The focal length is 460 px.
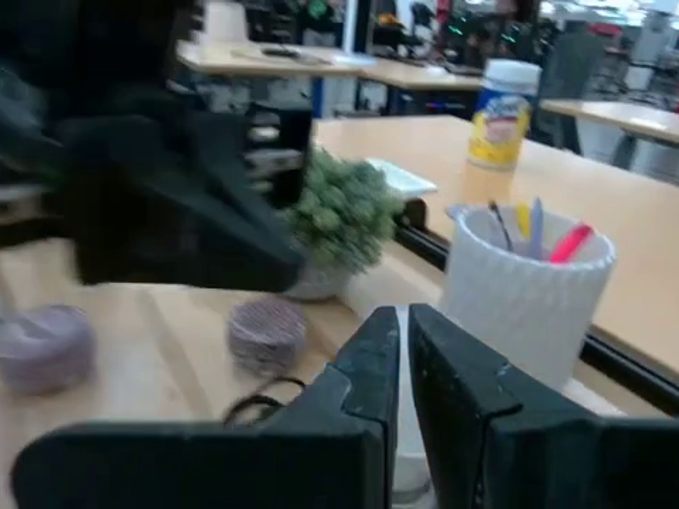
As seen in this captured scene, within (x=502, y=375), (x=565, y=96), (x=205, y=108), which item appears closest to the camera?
(x=502, y=375)

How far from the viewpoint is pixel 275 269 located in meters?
0.13

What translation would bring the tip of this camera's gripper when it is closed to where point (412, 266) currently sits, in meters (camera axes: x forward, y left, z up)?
(0.421, -0.067, 0.004)

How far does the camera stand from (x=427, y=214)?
628 mm

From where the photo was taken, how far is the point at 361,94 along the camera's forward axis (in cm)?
347.0

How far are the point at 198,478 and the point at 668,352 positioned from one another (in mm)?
508

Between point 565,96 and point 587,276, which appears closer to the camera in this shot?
point 587,276

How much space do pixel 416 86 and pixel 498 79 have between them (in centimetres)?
118.1

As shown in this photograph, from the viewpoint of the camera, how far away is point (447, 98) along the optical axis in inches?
86.29

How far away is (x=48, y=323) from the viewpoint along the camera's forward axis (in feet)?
1.09

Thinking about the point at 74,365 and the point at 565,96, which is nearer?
the point at 74,365

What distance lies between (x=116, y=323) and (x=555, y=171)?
904mm

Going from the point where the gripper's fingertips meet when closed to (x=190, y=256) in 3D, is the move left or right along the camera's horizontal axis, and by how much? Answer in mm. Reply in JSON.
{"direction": "left", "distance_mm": 59}

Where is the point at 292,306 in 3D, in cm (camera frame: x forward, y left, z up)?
(37.2, 3.7, -4.0)

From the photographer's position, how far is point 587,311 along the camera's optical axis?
0.32m

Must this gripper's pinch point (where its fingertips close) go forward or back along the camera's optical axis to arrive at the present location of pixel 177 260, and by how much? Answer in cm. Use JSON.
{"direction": "forward", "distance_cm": 3.3}

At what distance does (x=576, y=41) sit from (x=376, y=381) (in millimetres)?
2608

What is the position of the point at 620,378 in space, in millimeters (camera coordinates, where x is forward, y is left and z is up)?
(370, -229, -101)

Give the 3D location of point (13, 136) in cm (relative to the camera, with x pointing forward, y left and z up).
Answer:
(13.6, 9.3, 3.4)

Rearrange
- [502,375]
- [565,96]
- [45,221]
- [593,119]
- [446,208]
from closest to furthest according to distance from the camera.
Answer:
[502,375] < [45,221] < [446,208] < [593,119] < [565,96]

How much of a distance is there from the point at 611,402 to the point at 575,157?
0.93 m

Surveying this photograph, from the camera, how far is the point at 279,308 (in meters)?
0.37

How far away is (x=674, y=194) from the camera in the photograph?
934 mm

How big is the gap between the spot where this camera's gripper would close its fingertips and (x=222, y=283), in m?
0.06

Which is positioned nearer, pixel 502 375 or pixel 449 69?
pixel 502 375

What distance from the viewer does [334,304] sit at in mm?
446

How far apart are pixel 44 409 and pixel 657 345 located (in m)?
0.51
